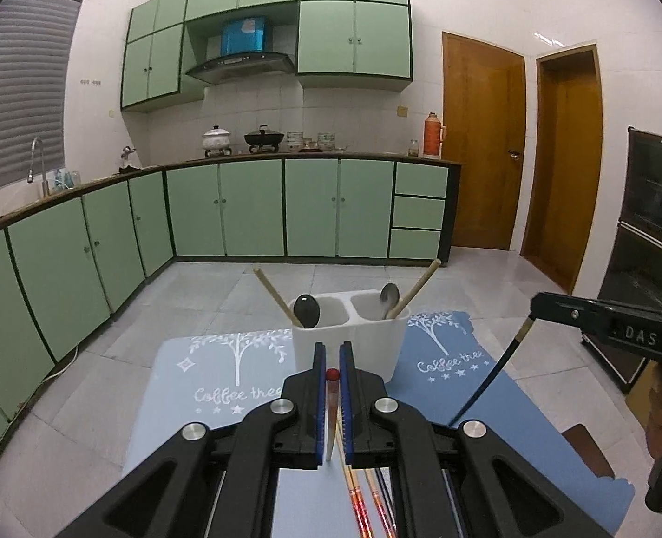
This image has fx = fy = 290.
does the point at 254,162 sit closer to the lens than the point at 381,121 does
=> yes
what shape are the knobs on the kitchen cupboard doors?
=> The cupboard knobs are small and round.
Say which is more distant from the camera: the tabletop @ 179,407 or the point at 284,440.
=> the tabletop @ 179,407
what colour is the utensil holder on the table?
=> The utensil holder is white.
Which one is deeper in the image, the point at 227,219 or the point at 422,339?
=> the point at 227,219
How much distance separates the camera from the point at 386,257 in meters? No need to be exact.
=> 2.0 m
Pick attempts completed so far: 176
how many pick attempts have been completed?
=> 176 pick attempts have been completed so far.
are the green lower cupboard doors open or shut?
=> They're shut.
